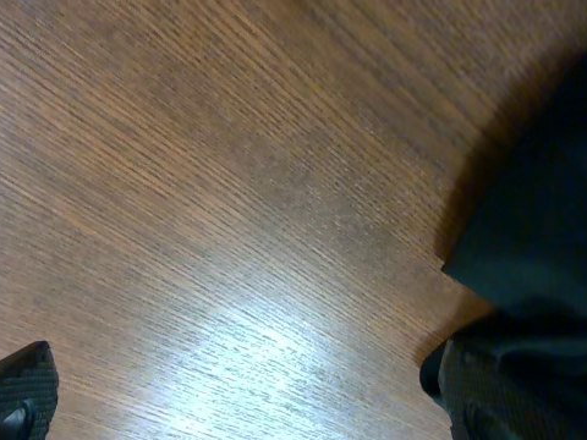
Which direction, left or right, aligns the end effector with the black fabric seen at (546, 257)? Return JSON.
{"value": "right"}
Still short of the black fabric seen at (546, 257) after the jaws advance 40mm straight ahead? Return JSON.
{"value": true}
